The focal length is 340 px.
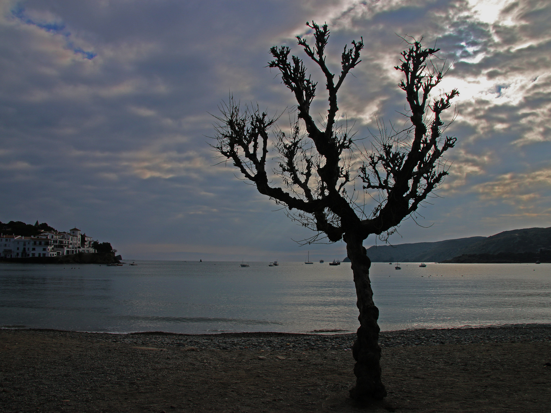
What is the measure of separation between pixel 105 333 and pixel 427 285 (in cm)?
6368

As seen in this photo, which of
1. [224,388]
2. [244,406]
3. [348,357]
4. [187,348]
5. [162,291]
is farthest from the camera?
[162,291]

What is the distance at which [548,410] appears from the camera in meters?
6.02

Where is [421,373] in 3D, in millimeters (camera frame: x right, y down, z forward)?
(3969, 4521, 9226)

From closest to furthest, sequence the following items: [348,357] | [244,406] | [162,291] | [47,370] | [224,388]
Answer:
[244,406] → [224,388] → [47,370] → [348,357] → [162,291]

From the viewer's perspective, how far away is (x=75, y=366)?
10.5 metres

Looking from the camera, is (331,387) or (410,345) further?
(410,345)

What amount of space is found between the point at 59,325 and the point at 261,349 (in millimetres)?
16811

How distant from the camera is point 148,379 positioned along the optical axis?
8.93 metres

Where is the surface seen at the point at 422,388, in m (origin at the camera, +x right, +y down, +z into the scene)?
(3.34, 4.13, 7.70)

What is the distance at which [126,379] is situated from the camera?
892 centimetres

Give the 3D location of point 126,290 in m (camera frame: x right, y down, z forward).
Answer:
(-22.65, 12.82, 52.76)

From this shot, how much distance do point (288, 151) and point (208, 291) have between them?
154ft

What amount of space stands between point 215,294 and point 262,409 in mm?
42117

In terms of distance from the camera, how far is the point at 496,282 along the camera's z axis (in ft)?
253

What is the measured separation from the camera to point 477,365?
1008cm

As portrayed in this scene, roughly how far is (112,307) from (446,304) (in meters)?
34.8

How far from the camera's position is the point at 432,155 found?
7600 mm

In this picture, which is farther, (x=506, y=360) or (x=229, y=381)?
(x=506, y=360)

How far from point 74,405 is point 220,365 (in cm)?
454

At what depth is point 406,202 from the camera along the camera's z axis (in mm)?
7177

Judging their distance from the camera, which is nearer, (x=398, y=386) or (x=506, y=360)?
(x=398, y=386)

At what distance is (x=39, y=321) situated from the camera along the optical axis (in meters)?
24.8
